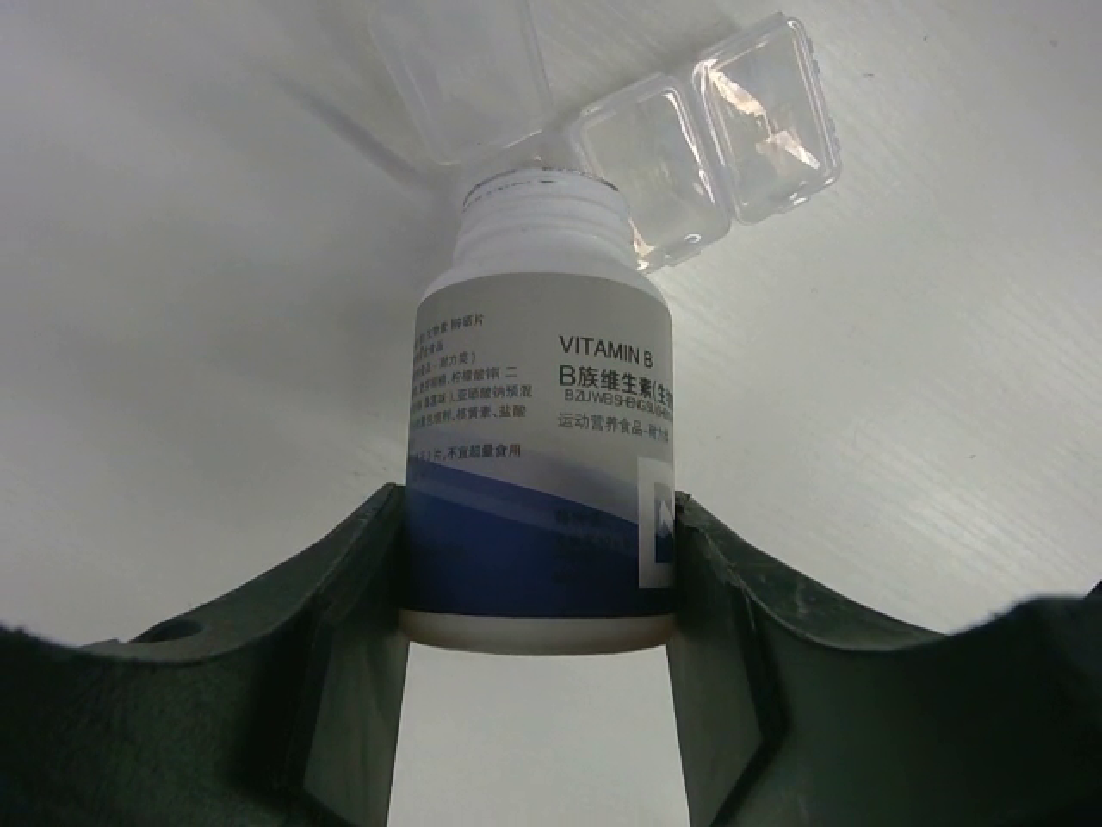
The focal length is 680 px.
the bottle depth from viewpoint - 0.105 metres
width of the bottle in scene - 0.045 metres
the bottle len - 0.083 metres
